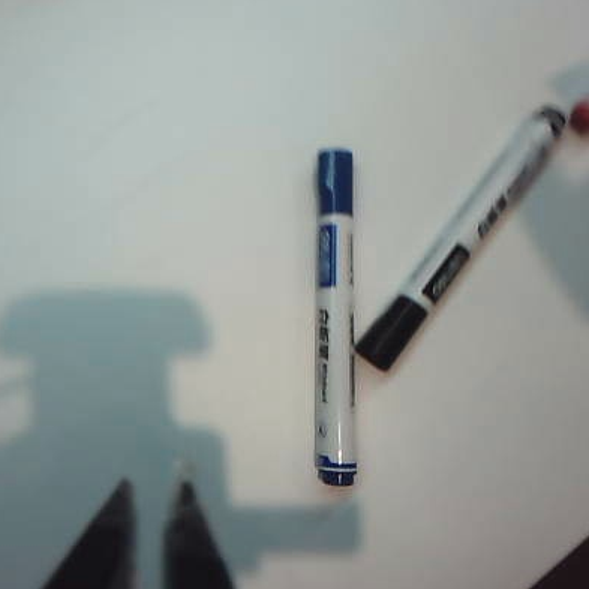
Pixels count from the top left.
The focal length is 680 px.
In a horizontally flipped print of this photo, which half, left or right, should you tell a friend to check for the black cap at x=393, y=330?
Left.
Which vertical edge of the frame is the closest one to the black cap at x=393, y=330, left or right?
Right.
